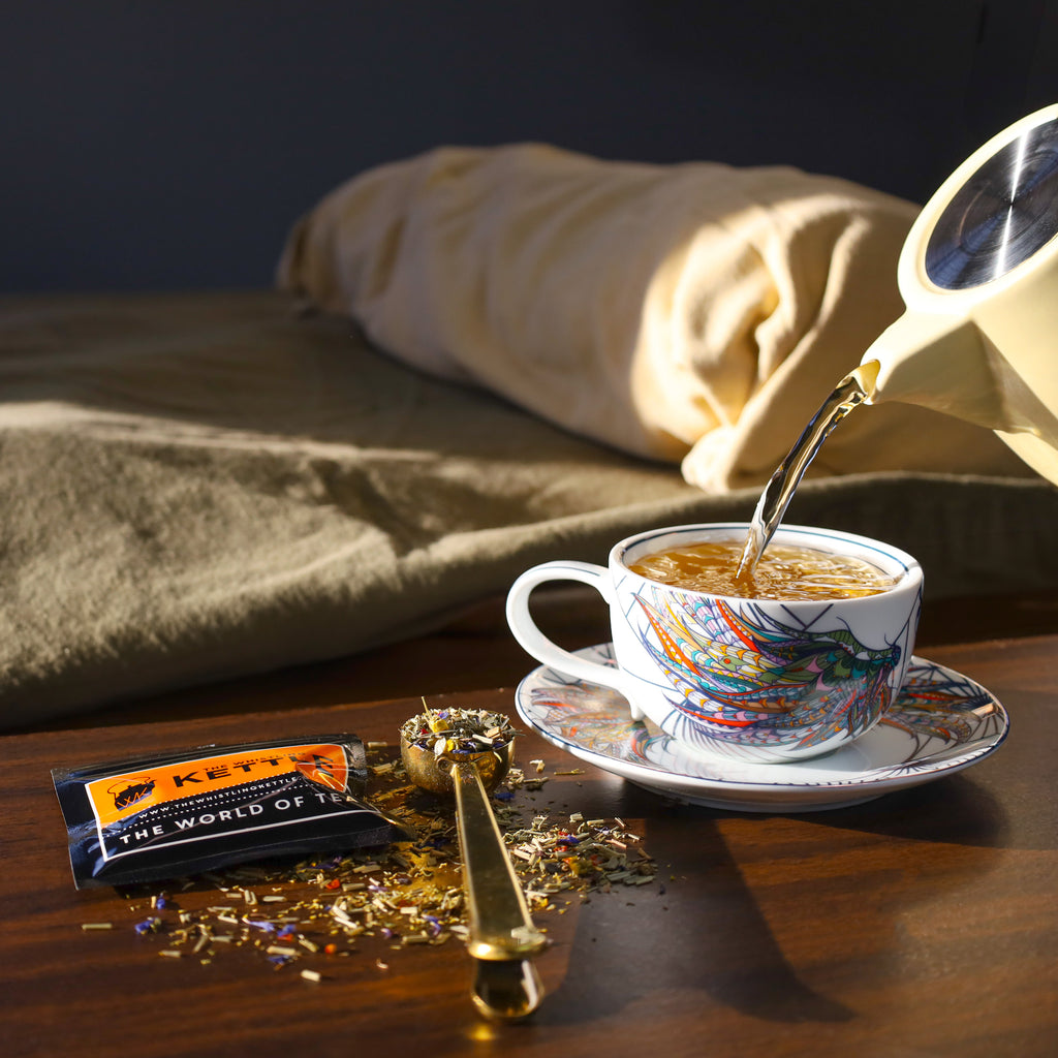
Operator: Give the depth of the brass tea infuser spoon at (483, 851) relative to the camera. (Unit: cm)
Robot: 43.3
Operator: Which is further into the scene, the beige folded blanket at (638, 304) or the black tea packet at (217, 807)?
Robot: beige folded blanket
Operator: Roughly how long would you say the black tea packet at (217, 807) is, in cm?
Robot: 8.4
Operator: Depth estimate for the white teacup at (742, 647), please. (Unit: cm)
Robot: 49.1
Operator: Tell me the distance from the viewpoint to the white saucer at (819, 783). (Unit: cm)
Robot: 47.7
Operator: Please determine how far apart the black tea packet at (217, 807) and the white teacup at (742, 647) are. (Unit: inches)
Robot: 6.2
